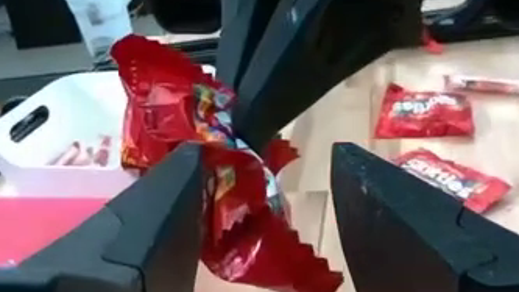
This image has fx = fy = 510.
Of the two, the red candy packet located at (421, 114) and the white basket located at (84, 100), which is closest to the camera? Answer in a sentence.

Comparing how far the red candy packet located at (421, 114) and the white basket located at (84, 100) are from the camera, the nearer is the red candy packet.

Measure the red candy packet located at (421, 114) for me, longest side. (Unit: centimeters) Answer in a sentence.

The physical length of the red candy packet located at (421, 114) comes to roughly 7.6 cm.

